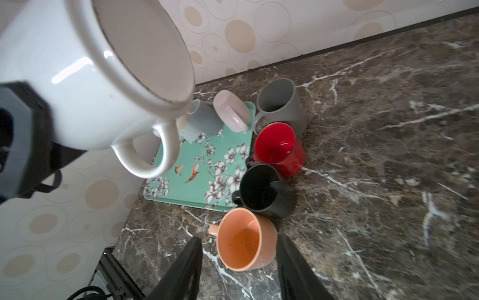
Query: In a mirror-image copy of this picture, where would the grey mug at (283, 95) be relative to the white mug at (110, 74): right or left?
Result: left
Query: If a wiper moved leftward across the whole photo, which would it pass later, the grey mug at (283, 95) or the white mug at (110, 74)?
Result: the white mug
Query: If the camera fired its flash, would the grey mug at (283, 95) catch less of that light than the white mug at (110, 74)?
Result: yes
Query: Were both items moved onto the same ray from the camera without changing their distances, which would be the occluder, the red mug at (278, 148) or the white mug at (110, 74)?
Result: the white mug
